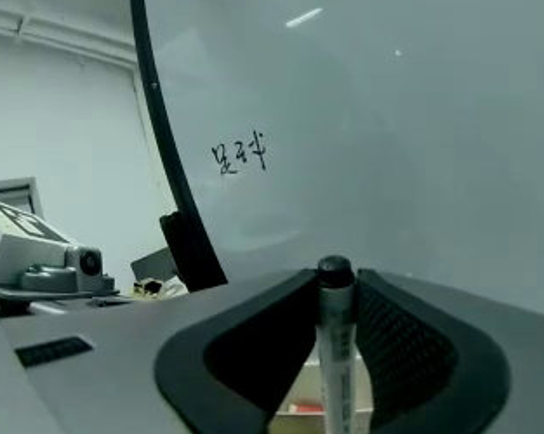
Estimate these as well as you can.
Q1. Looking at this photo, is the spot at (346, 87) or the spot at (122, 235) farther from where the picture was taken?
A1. The spot at (122, 235).

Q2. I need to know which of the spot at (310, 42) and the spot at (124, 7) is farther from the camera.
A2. The spot at (124, 7).

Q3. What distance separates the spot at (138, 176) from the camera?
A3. Approximately 2.39 meters.

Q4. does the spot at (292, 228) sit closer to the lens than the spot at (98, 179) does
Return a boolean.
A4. True

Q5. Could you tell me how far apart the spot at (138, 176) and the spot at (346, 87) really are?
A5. Approximately 2.58 meters.

